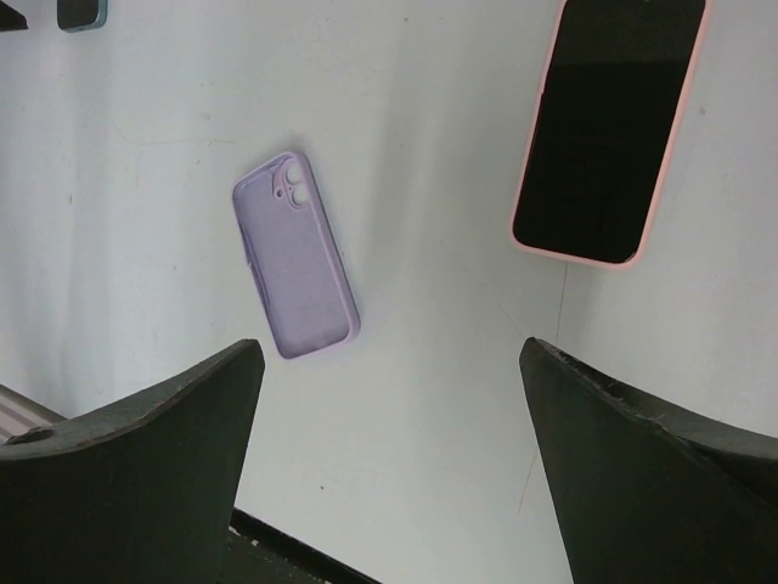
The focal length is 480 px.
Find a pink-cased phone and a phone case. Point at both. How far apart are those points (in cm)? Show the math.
Pink-cased phone: at (633, 260), depth ≈ 25.3 cm
Phone case: at (293, 256), depth ≈ 37.2 cm
Gap in the image plane ≈ 20.7 cm
Depth gap = 37.2 - 25.3 = 11.9 cm
Total distance = sqrt(gap in the image plane^2 + depth gap^2) = sqrt(20.7^2 + 11.9^2) = 23.9 cm
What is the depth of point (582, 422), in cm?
10.1
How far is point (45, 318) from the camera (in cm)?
53.8
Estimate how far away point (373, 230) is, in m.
0.339
